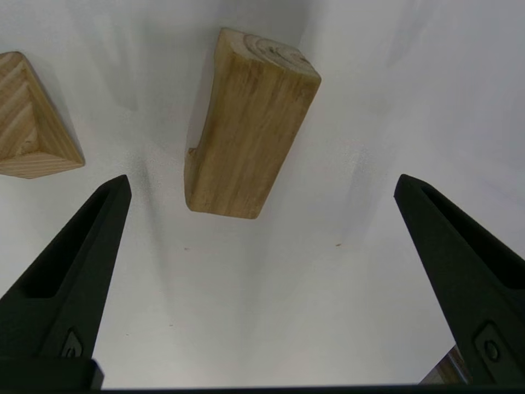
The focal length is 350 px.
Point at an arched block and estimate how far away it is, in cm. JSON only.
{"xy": [251, 123], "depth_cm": 11.4}
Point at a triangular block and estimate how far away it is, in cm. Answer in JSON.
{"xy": [10, 117], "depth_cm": 11.6}
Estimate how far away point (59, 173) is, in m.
0.151
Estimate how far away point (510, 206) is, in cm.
21.6
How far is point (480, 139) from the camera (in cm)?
17.6
